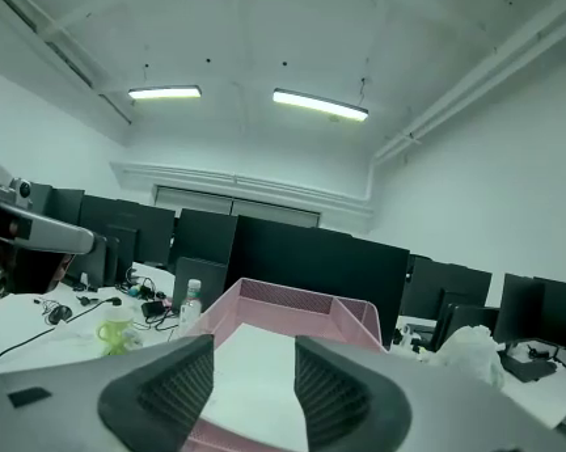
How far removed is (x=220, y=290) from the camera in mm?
679

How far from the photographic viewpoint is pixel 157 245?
963 millimetres

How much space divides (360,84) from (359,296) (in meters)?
2.918

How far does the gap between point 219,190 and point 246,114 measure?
149.6 centimetres

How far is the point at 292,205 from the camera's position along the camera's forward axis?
366.3 cm

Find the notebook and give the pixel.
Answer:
[254,398]

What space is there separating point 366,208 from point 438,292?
9.227 feet

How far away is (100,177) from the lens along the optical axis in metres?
2.808

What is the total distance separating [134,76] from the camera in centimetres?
231.4

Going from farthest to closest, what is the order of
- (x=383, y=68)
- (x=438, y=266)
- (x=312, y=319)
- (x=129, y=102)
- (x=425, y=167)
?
1. (x=129, y=102)
2. (x=425, y=167)
3. (x=383, y=68)
4. (x=438, y=266)
5. (x=312, y=319)

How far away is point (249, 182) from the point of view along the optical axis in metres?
3.287

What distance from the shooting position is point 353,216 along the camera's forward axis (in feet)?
12.435

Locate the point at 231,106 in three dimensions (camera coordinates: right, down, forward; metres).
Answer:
(-0.864, -2.114, 3.112)

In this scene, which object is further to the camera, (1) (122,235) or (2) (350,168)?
(2) (350,168)

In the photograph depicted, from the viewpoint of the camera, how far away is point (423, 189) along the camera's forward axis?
252.2cm

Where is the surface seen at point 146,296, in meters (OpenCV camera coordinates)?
(-0.624, 0.326, 0.747)

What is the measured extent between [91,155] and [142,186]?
1190 millimetres
